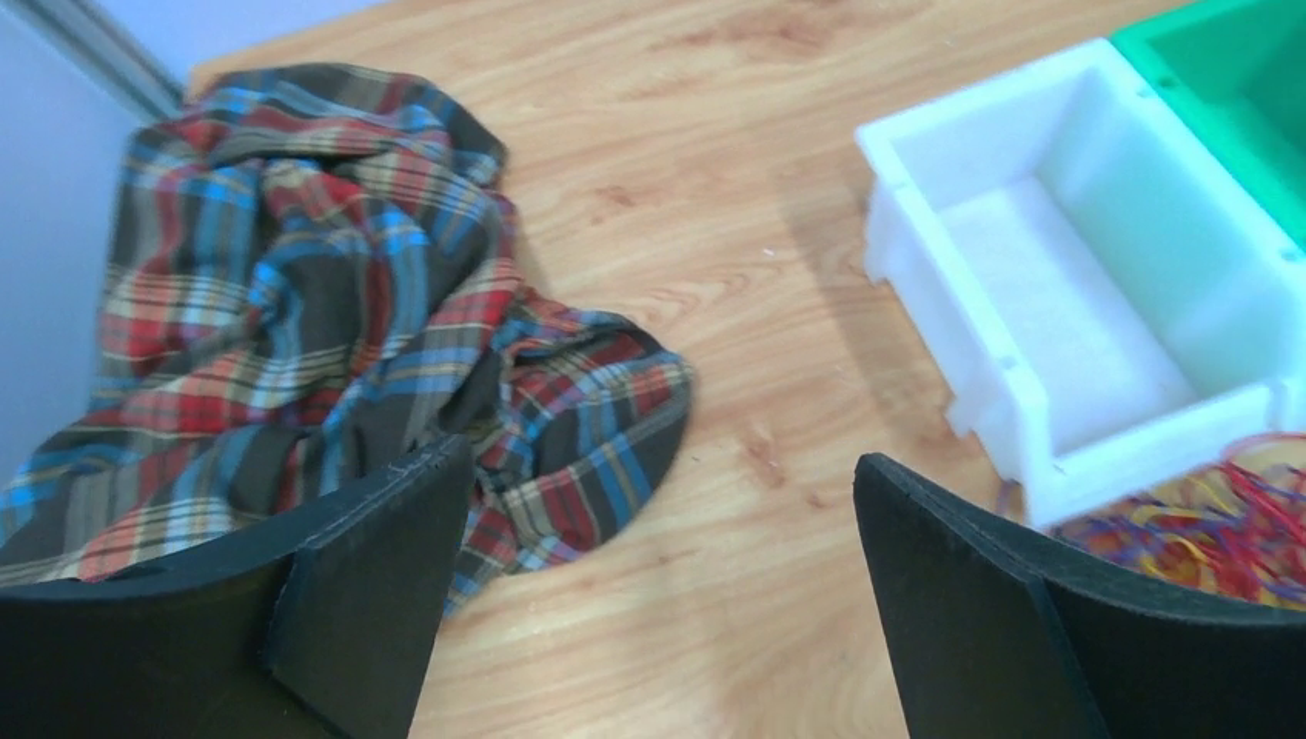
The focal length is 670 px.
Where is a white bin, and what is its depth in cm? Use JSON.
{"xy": [1095, 270], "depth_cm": 33.3}
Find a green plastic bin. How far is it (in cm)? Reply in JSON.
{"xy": [1217, 53], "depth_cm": 31.5}
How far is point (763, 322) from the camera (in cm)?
35.2
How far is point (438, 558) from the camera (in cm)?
13.1
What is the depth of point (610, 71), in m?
0.438
